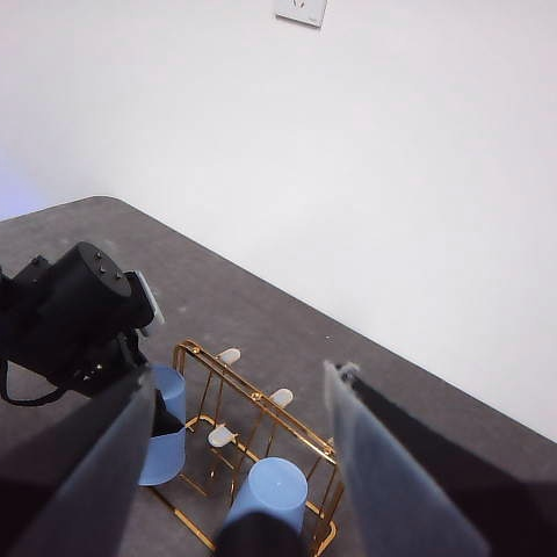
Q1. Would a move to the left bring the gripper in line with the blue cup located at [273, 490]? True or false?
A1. False

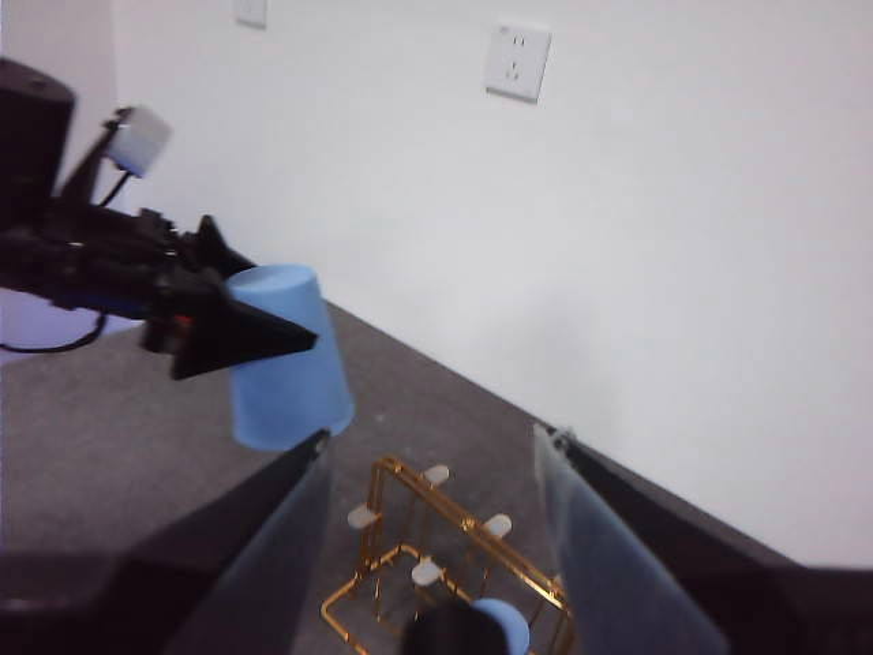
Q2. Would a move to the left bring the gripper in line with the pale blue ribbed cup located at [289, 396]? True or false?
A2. True

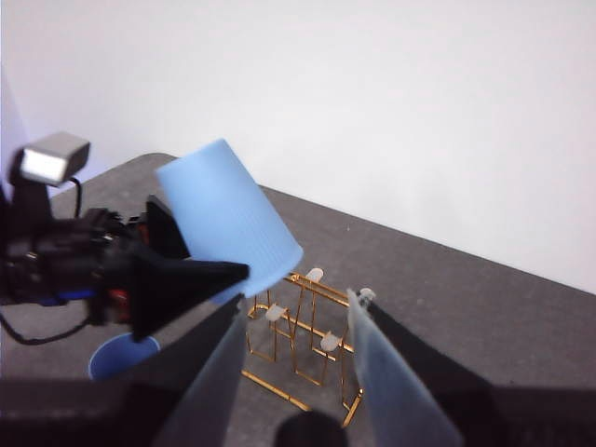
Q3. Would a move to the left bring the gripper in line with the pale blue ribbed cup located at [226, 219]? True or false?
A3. True

